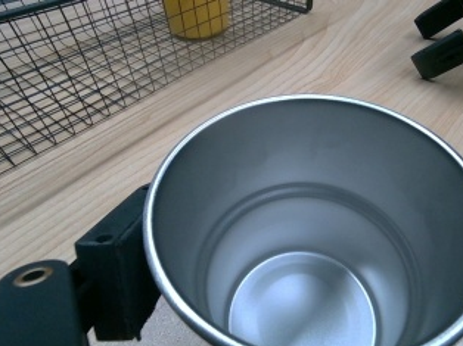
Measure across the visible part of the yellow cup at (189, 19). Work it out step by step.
Physical size ≈ 5.8 cm
Opposite edges: (168, 19), (229, 19)
Size in the image = 229 - 168 = 61 px
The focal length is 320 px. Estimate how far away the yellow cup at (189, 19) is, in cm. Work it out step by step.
Depth = focal length · physical size / size in the image = 320 · 5.8 / 61 = 30.4 cm
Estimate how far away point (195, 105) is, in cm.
24.3
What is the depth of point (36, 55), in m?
0.297
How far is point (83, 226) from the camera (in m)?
0.169
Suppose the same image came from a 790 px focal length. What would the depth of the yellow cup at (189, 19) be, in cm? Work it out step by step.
Depth = focal length · physical size / size in the image = 790 · 5.8 / 61 = 75.1 cm
